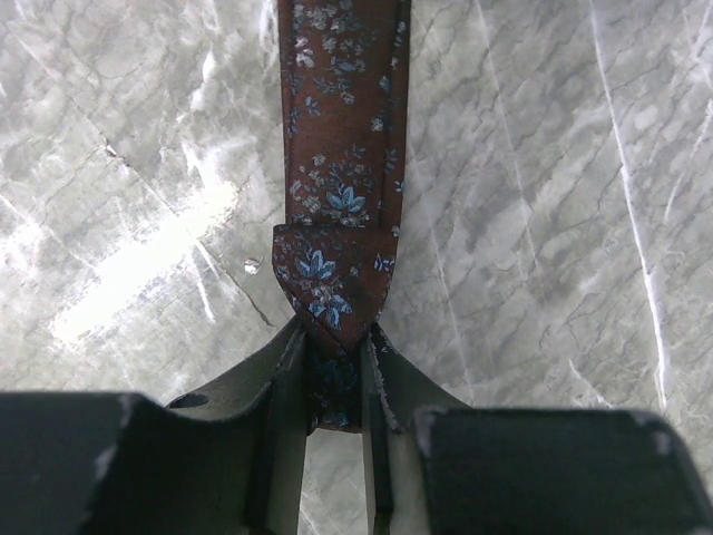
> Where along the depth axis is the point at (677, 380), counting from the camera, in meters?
I'd say 0.176 meters.
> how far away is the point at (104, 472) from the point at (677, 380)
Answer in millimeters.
Approximately 211 millimeters.
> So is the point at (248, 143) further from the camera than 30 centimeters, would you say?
No.
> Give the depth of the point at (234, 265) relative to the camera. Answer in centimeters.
14.8 centimeters or so.
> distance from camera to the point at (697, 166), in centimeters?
Around 16.3 centimeters.
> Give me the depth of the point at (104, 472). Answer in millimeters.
Looks like 32 millimeters.
